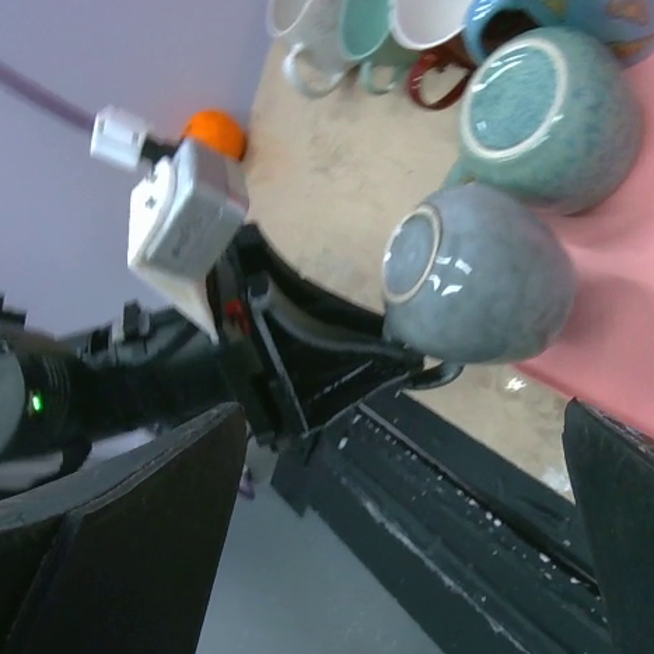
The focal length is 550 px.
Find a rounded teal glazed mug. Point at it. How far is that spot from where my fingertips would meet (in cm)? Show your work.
Where the fingertips would meet: pixel (402, 411), depth ≈ 14.9 cm
Rounded teal glazed mug: pixel (544, 119), depth ≈ 30.5 cm
Forward = object depth − fingertip depth = 30.5 − 14.9 = 15.6 cm
Right of the fingertips ≈ 7.7 cm
Down from the fingertips ≈ -14.3 cm
Distance = √(forward² + right² + down²) = √(15.6² + 7.7² + (-14.3)²) = 22.5 cm
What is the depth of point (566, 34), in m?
0.312
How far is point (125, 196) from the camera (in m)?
0.692
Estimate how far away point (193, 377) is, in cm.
26.1
